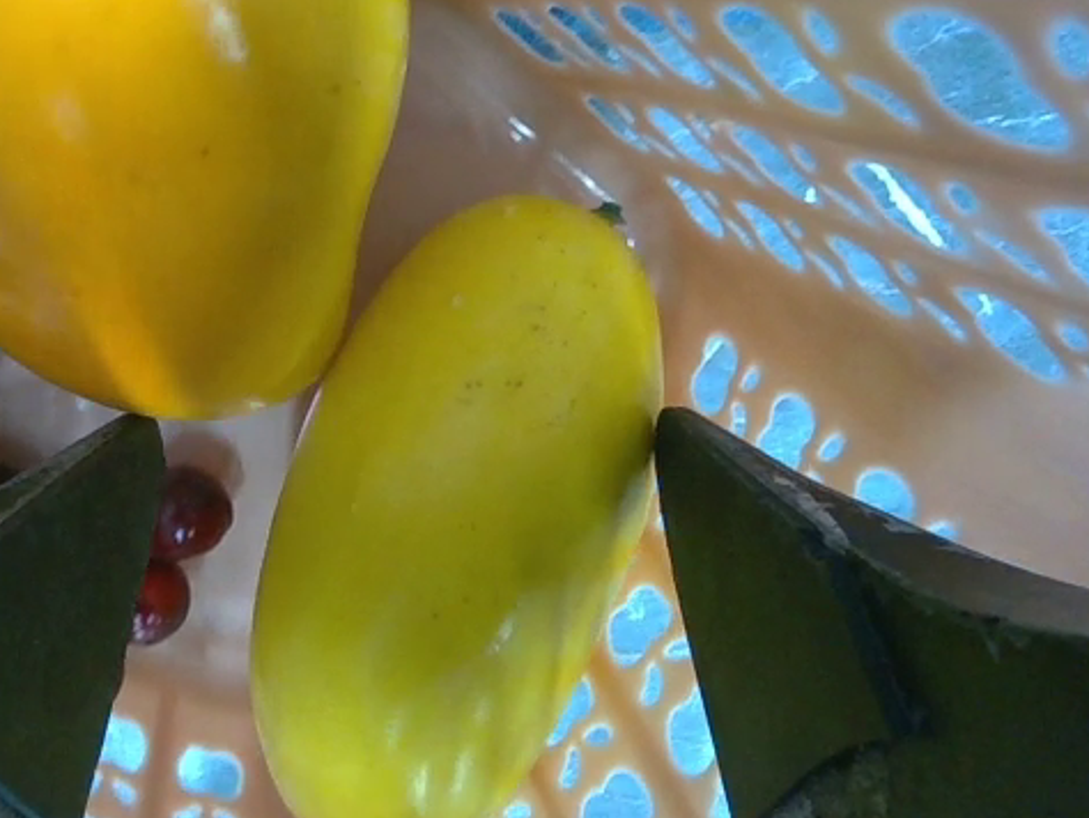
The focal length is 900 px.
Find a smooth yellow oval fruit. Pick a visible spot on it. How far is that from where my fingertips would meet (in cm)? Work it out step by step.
Where the fingertips would meet: pixel (406, 406), depth: about 14.9 cm
Smooth yellow oval fruit: pixel (460, 520), depth: about 12.8 cm
Forward = object depth - fingertip depth = 12.8 - 14.9 = -2.1 cm
Right of the fingertips: about 0.8 cm
Down from the fingertips: about 1.4 cm
Distance = sqrt(forward^2 + right^2 + down^2) = sqrt((-2.1)^2 + 0.8^2 + 1.4^2) = 2.6 cm
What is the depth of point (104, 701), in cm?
11.7
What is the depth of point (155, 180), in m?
0.107
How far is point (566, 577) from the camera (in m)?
0.132
